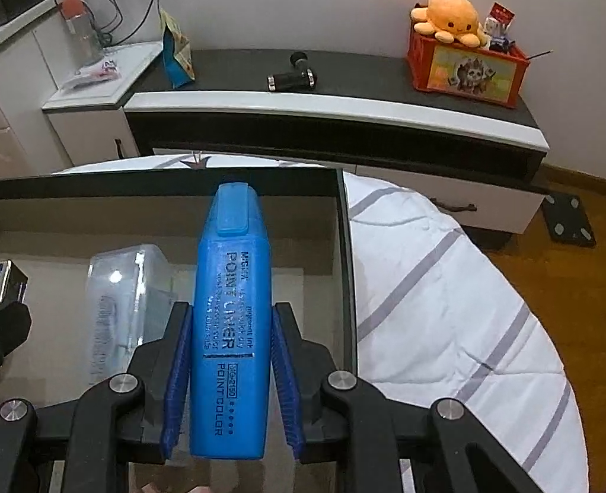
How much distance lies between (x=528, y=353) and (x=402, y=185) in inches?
31.70

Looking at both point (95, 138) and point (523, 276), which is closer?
point (95, 138)

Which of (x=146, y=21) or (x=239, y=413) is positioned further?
(x=146, y=21)

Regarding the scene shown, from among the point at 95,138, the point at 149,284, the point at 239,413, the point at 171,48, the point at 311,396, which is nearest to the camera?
the point at 311,396

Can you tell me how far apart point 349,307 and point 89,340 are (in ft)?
0.327

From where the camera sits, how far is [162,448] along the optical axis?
0.063m

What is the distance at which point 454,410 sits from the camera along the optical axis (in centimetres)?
7.1

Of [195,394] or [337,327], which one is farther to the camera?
[337,327]

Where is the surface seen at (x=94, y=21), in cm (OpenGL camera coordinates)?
(-68.9, 78.8, -94.1)

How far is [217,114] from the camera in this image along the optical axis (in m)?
0.852

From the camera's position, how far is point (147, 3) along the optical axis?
91.6cm

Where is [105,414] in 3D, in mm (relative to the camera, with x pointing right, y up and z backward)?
(-38, -36, -61)

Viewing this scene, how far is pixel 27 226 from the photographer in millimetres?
205

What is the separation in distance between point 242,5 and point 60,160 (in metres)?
0.783

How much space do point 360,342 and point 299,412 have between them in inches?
4.53

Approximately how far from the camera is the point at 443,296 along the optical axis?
0.198m

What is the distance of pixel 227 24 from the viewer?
98.5cm

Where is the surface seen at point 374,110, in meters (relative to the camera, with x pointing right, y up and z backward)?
(0.182, 0.322, -0.832)

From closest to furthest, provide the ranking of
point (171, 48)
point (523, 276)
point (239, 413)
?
1. point (239, 413)
2. point (171, 48)
3. point (523, 276)

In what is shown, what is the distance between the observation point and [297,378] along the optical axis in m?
0.082

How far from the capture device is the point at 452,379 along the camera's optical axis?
169 millimetres

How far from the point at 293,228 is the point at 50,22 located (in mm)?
1167

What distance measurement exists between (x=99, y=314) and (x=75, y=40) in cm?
123.7
